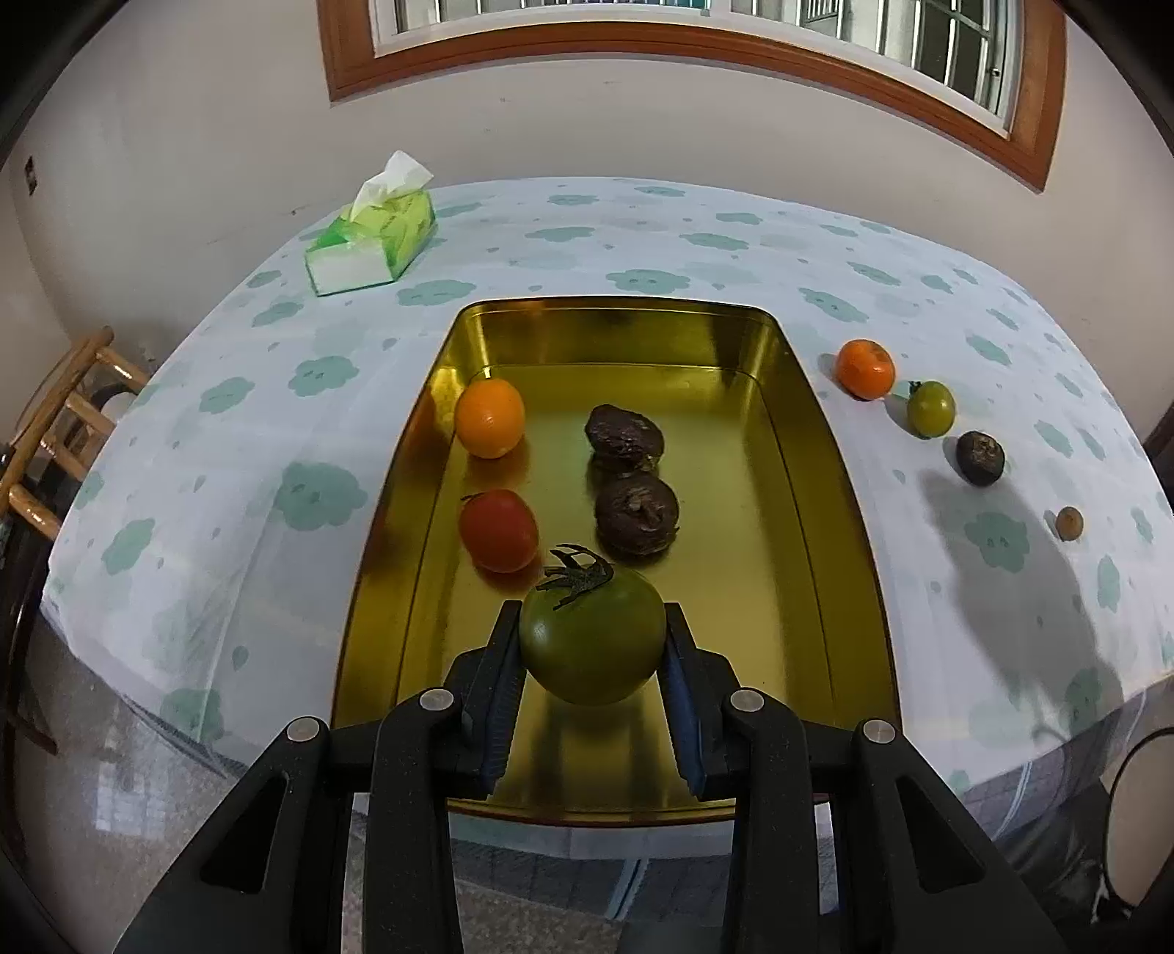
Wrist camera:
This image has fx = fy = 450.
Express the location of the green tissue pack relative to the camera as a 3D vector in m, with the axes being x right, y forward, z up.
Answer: (-0.191, 0.318, 0.233)
